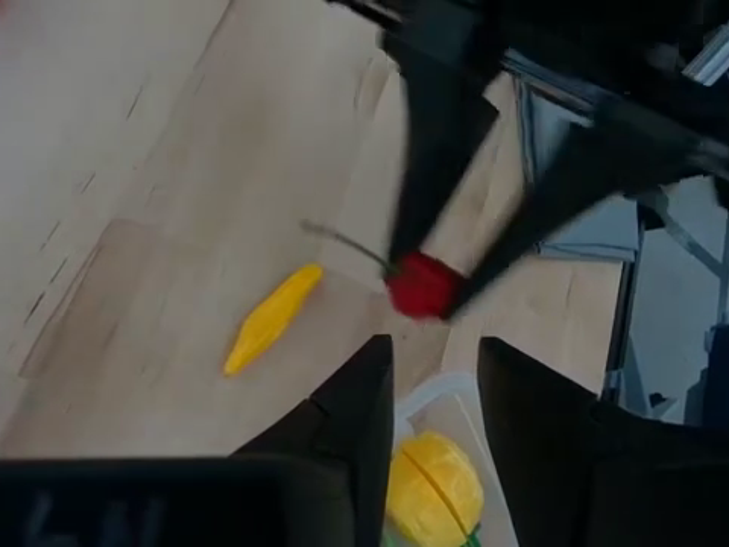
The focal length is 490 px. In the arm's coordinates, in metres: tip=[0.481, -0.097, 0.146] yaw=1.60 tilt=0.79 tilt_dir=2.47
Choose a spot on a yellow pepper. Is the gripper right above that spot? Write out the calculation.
Yellow pepper: at (268, 321)
Where the gripper would land: (241, 377)
Offset right in the image: about 0.007 m
Offset up in the image: about 0.026 m
Image right, in the arm's axes = (cos(yaw), sin(yaw)) = (cos(1.60), sin(1.60)) = (-0.029, 1.000)
Image up, in the arm's axes = (-sin(yaw), cos(yaw)) = (-1.000, -0.029)
Move = offset right * image right + offset up * image up = 0.007 * (-0.029, 1.000) + 0.026 * (-1.000, -0.029) = (-0.026, 0.006) m
Goal = tip + move = (0.481, -0.097) + (-0.026, 0.006) = (0.455, -0.091) m
Length of the move = sqrt((-0.026)^2 + 0.006^2) = 0.027 m
Lined up (within 0.02 m)? 0.027 >= 0.02, so no
